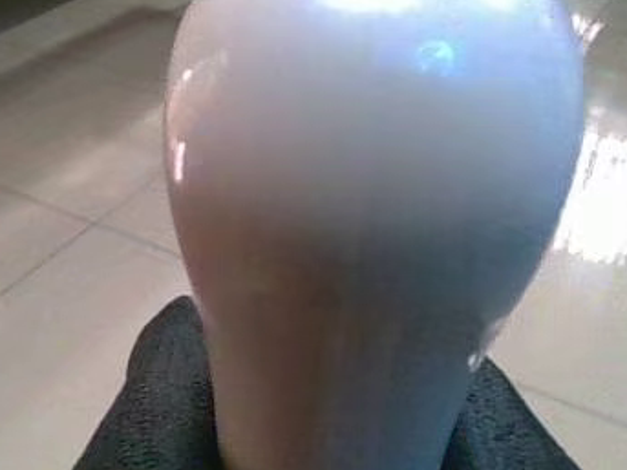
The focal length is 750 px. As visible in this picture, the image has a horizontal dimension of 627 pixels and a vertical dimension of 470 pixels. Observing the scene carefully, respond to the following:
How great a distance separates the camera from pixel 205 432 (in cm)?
6.7

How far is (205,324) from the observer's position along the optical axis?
5.7 centimetres

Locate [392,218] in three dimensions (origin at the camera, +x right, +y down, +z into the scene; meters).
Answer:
(0.006, -0.001, 0.055)

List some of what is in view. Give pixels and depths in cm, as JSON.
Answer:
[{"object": "broom handle", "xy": [379, 209], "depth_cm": 5.5}]

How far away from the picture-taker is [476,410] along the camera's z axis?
0.230 feet

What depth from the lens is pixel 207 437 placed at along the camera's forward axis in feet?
0.219

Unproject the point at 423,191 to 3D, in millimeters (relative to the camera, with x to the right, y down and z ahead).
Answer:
(8, -3, 55)

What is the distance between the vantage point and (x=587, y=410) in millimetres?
951

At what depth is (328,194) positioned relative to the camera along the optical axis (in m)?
0.055

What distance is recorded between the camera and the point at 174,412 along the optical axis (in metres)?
0.067

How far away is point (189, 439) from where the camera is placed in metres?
0.065
